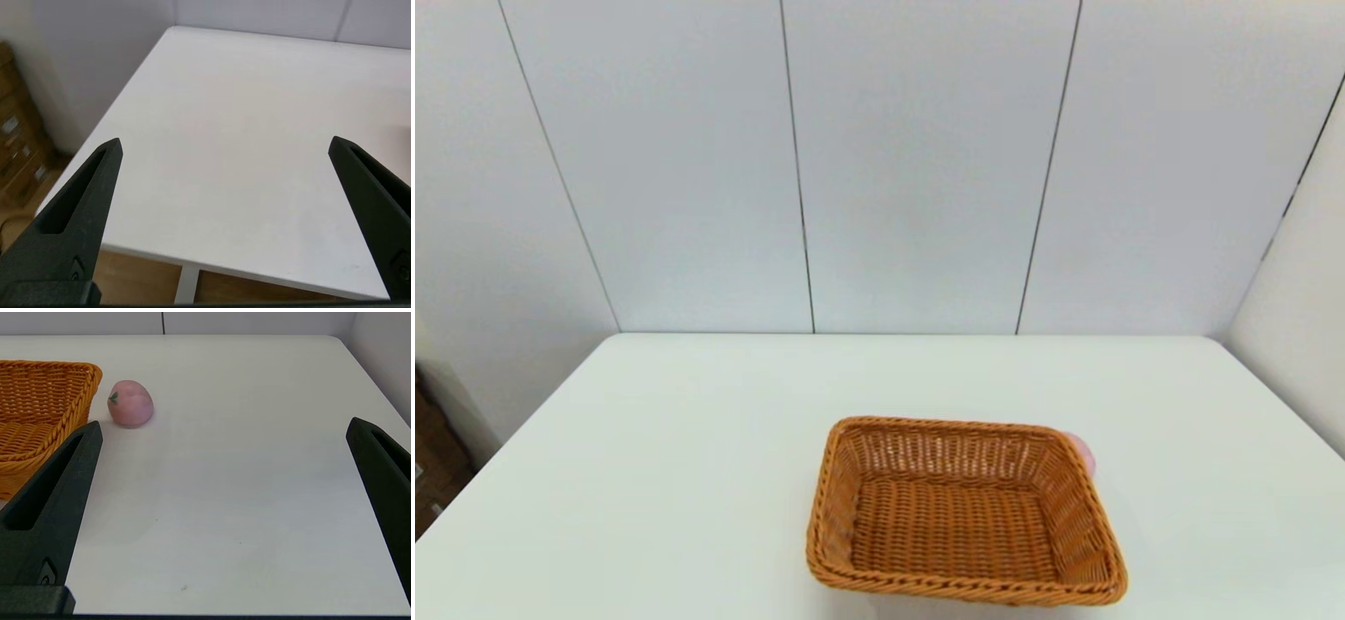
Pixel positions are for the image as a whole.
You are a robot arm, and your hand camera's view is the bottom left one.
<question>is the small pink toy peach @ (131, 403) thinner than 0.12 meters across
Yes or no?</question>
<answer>Yes.</answer>
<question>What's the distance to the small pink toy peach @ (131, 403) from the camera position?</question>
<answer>41.0 centimeters.</answer>
